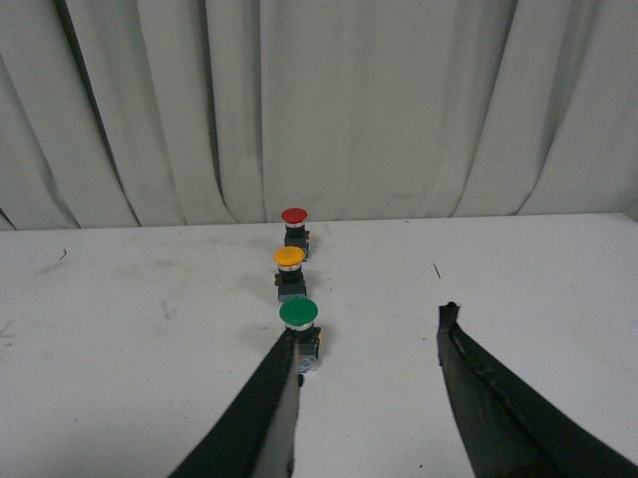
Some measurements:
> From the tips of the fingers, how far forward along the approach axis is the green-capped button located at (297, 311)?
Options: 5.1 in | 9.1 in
9.1 in
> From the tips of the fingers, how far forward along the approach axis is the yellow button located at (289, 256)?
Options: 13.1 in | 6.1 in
13.1 in
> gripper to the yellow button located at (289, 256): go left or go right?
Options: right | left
left
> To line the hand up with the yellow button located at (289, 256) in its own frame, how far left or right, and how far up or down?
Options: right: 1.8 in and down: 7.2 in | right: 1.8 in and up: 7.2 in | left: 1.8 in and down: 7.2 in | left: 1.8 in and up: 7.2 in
left: 1.8 in and down: 7.2 in
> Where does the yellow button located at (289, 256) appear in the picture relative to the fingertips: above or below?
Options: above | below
above
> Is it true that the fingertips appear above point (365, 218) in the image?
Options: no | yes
no
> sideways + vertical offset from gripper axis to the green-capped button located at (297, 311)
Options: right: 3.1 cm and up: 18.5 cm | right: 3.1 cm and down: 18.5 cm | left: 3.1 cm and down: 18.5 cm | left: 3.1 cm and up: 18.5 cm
left: 3.1 cm and down: 18.5 cm
